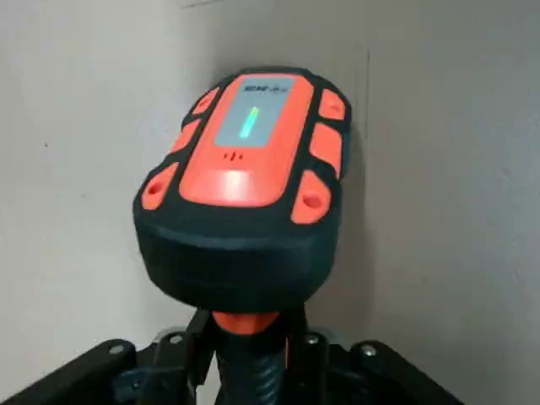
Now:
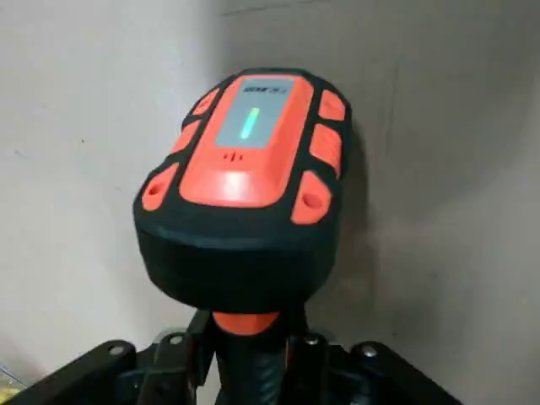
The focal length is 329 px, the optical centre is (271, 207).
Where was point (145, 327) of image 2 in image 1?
hidden
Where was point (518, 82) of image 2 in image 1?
[498, 66]
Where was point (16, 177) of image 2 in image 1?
out of view
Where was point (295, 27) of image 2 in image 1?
[266, 15]
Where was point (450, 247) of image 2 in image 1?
[442, 249]
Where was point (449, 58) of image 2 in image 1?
[426, 43]
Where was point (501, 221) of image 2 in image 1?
[494, 218]
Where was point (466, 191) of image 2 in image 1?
[454, 186]
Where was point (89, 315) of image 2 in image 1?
[53, 345]
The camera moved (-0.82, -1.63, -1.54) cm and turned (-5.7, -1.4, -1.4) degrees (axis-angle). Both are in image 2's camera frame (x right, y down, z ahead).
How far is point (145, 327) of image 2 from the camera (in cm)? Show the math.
In image 1: hidden, so can't triangulate
Depth by eye ≈ 28.1 cm
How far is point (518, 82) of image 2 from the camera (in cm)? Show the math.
In image 1: (498, 66)
Lens distortion: small
With the camera's turn undone = (498, 66) rotated by (5.7, 1.4, 1.4) degrees = (526, 29)
Shift in y = 29 - 82 = -53 px
Pixels from centre = 29 - 207 = -178 px
Depth = (focal length * move down - pixels from centre * move ahead) / shift = (329 * (-1.63) - (-178) * (-1.54)) / (-53) = (-536.27 - 274.12) / (-53) = -810.39 / (-53) = 15.3 cm
